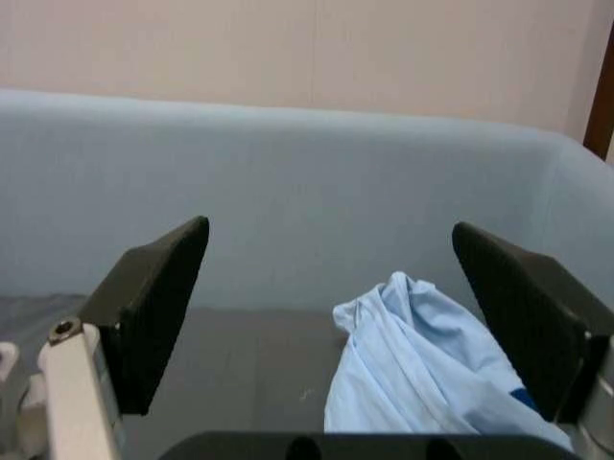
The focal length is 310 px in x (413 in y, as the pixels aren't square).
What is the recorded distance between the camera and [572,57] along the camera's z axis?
81.6cm

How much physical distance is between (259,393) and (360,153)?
18.05 inches

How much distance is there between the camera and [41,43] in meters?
0.769

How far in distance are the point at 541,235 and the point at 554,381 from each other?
0.855 meters

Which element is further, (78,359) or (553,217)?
(553,217)

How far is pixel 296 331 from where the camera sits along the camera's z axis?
69.7 cm

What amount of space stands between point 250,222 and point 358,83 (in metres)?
0.395

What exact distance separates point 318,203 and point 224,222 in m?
0.234

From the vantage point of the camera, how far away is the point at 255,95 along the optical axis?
32.22 inches

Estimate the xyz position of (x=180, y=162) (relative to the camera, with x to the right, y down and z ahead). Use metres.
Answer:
(-0.288, -0.123, 0.727)

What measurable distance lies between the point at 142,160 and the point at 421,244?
697 millimetres

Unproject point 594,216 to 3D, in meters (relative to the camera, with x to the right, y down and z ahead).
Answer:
(0.605, -0.026, 0.640)

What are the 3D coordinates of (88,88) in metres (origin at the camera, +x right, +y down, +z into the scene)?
(-0.556, -0.279, 0.797)

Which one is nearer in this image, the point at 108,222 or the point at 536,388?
the point at 536,388

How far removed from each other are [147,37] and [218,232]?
0.411 meters

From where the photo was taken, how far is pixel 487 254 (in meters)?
0.110

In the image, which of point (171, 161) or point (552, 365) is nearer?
point (552, 365)

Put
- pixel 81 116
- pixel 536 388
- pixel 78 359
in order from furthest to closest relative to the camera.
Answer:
pixel 81 116, pixel 536 388, pixel 78 359

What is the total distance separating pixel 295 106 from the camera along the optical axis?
2.720ft

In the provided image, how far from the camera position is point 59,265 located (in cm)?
76.2

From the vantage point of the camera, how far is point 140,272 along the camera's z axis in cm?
9.0

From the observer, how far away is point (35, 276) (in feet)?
2.509

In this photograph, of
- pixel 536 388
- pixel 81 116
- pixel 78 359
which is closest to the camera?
pixel 78 359
